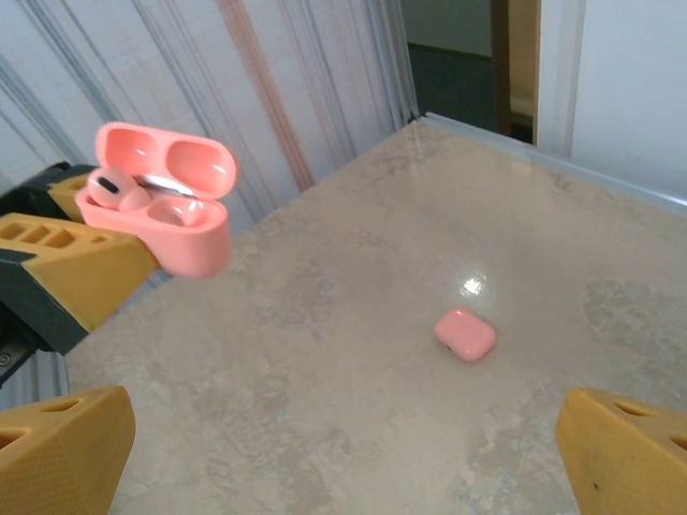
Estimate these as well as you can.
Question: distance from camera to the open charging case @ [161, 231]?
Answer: about 0.151 m

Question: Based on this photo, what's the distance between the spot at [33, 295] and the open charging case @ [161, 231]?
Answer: about 0.056 m

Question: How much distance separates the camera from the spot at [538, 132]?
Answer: about 0.717 m

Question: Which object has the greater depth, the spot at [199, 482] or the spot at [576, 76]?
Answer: the spot at [576, 76]

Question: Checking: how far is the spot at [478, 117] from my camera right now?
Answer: about 2.288 m

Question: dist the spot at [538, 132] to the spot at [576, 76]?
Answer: about 0.123 m

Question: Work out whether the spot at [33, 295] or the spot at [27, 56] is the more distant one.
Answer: the spot at [27, 56]

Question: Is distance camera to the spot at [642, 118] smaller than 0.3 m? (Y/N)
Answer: N

